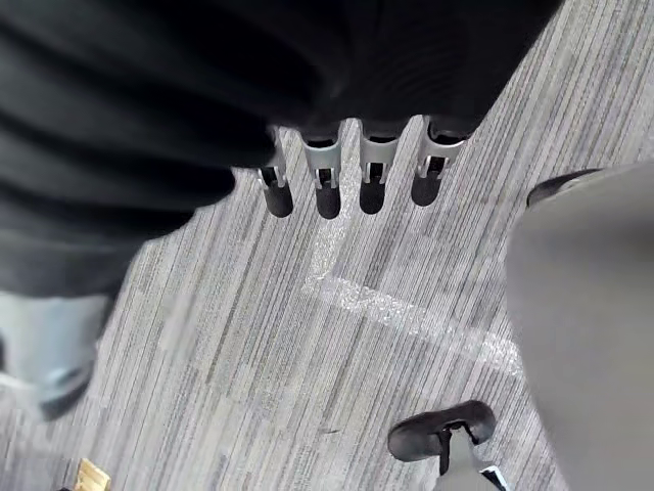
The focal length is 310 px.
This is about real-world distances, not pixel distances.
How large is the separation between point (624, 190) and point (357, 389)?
54.0 centimetres

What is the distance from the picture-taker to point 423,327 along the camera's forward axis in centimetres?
54.9

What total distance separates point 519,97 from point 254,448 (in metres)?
0.809

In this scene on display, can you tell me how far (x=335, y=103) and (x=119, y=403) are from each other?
938mm

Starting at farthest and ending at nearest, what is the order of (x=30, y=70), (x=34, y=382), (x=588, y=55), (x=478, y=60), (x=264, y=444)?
(x=264, y=444), (x=588, y=55), (x=34, y=382), (x=478, y=60), (x=30, y=70)

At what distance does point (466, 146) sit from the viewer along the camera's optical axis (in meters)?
0.511

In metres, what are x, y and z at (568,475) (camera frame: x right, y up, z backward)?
(0.131, -0.114, -0.157)

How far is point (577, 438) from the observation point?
0.482 ft

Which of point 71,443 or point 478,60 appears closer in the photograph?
point 478,60

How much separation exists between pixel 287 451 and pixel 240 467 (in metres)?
0.119

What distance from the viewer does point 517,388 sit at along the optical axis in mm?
496

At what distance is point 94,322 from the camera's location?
93 mm

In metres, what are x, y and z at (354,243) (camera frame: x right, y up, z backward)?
(0.066, 0.026, -0.579)

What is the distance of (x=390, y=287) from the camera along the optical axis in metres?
0.562

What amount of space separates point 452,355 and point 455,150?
19.50 inches

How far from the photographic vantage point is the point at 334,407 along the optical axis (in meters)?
0.595

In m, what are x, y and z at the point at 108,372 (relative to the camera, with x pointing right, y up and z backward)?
(-0.533, -0.292, -0.775)

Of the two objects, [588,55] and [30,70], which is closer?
[30,70]

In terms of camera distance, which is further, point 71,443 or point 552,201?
point 71,443

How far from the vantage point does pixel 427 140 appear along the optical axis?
11.8 cm

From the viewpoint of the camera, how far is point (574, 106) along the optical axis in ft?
1.518

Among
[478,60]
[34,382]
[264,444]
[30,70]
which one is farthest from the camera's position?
[264,444]

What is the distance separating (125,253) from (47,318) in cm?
3.2
